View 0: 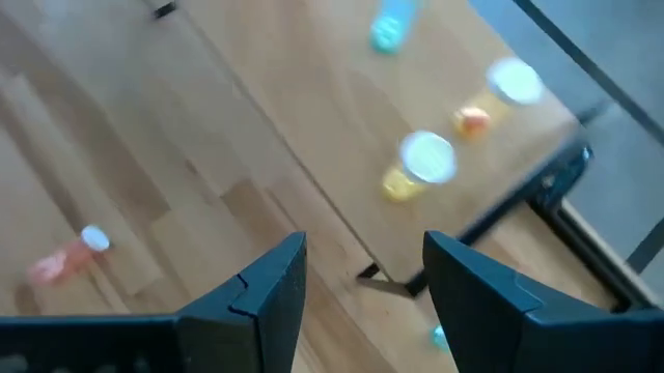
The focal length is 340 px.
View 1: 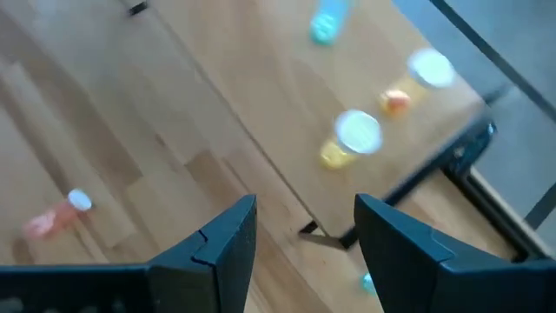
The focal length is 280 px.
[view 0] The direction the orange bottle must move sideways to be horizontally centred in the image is right.
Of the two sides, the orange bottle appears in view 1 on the left.
